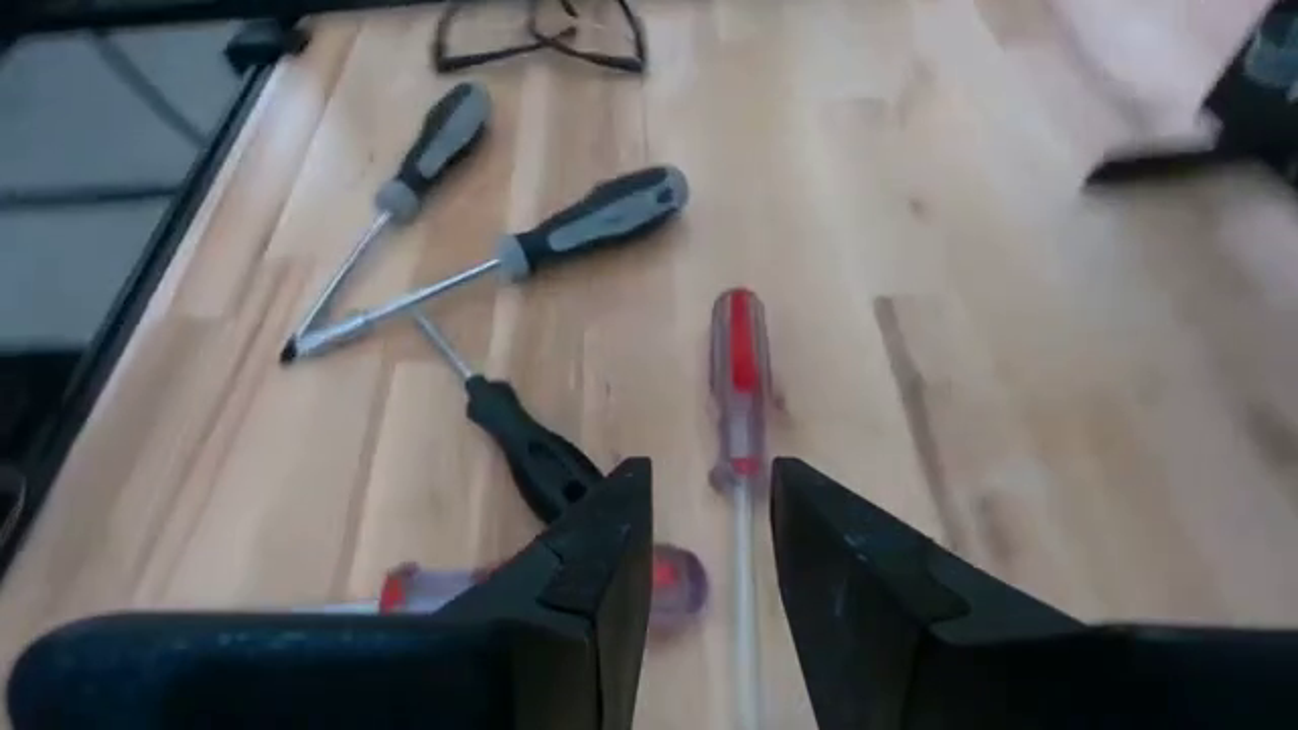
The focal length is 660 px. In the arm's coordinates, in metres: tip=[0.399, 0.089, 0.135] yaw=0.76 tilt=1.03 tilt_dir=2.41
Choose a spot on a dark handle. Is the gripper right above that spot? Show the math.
Dark handle: pixel (623, 209)
Spot straight below the gripper: (734, 677)
Error right in the picture ≈ -0.037 m
Error up in the picture ≈ 0.203 m
Picture right, in the arm's axes = (cos(yaw), sin(yaw)) = (cos(0.76), sin(0.76)) = (0.725, 0.689)
Picture up, in the arm's axes = (-sin(yaw), cos(yaw)) = (-0.689, 0.725)
Move = error right · picture right + error up · picture up = -0.037 · (0.725, 0.689) + 0.203 · (-0.689, 0.725) = (-0.167, 0.122) m
Goal = tip + move = (0.399, 0.089) + (-0.167, 0.122) = (0.232, 0.211) m
Length of the move = √((-0.167)² + 0.122²) = 0.207 m
Lined up (within 0.02 m)? 0.207 ≥ 0.02, so no
